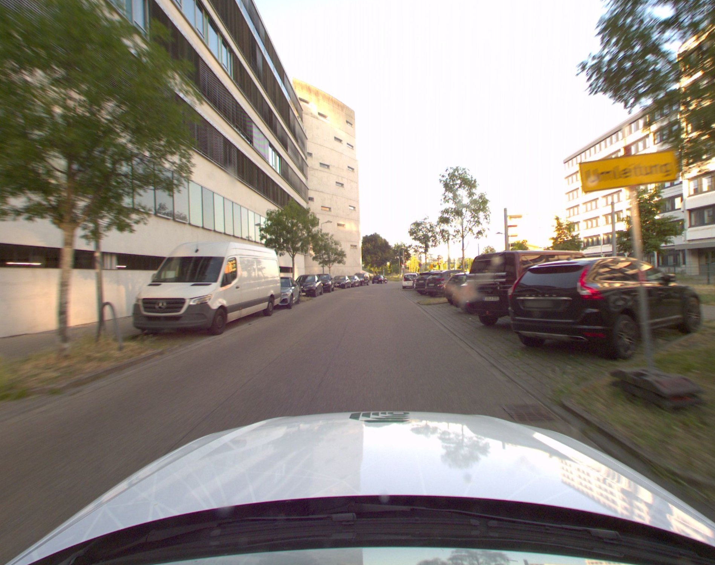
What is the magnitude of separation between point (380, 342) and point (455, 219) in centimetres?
1223

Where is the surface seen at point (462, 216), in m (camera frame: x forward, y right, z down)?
(19.52, 5.71, -3.55)

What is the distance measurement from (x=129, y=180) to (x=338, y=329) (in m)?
5.85

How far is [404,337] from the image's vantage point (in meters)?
8.79

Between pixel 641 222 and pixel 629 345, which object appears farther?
pixel 641 222

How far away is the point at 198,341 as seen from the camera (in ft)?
28.7

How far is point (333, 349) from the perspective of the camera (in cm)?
750

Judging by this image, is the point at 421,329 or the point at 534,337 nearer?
the point at 534,337

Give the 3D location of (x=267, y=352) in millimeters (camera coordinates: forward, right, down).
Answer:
(7319, -1762, 1352)

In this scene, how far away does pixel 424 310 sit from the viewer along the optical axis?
14.7 metres

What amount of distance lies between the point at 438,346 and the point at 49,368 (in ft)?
21.4

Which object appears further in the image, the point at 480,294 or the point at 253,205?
the point at 253,205

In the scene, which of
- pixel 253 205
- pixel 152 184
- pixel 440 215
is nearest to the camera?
pixel 152 184

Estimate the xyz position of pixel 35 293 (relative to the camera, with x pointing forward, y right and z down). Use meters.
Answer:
(10.36, -8.71, 0.27)

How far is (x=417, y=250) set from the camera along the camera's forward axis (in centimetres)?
3403

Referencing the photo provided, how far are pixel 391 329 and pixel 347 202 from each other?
164 ft

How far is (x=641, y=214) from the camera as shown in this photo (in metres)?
30.3

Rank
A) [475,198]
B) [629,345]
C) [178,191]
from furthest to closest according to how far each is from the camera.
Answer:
[475,198] → [178,191] → [629,345]

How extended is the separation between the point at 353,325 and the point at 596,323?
6.56 meters

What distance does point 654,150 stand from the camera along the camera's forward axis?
3.91 meters

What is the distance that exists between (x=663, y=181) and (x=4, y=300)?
1343 cm

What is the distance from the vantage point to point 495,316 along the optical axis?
10175 mm

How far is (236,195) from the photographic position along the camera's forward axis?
2444 centimetres
